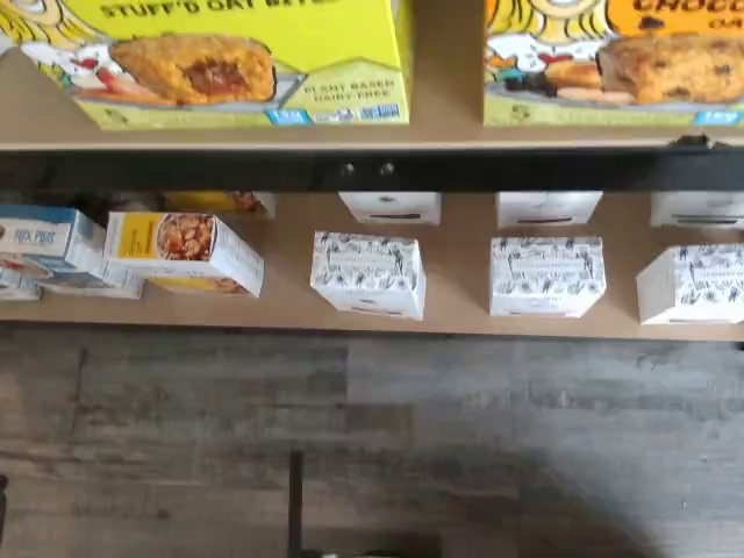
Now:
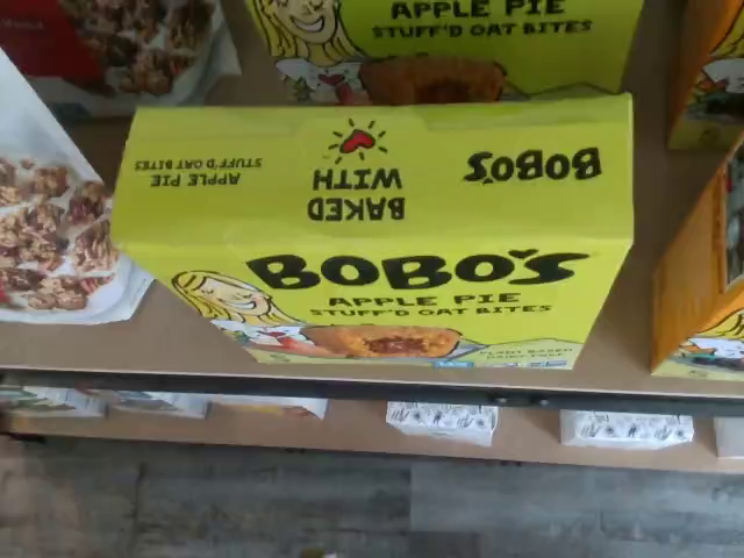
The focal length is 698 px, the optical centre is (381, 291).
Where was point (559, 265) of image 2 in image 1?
out of view
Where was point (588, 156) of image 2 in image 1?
out of view
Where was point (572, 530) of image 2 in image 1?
[502, 399]
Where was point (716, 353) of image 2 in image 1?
[520, 66]
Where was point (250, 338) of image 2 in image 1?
[71, 78]
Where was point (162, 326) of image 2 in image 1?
[8, 100]
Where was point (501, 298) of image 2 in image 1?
out of view
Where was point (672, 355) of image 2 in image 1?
[486, 81]
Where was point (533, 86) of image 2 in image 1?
out of view
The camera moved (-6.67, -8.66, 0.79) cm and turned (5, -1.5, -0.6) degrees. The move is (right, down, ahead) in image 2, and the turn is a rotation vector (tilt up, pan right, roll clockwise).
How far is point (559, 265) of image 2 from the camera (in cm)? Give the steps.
Same point in image 1: out of view, so can't triangulate
Depth by eye ≈ 20.8 cm
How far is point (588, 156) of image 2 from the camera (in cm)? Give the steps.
Same point in image 1: out of view, so can't triangulate
Depth by eye ≈ 19.6 cm
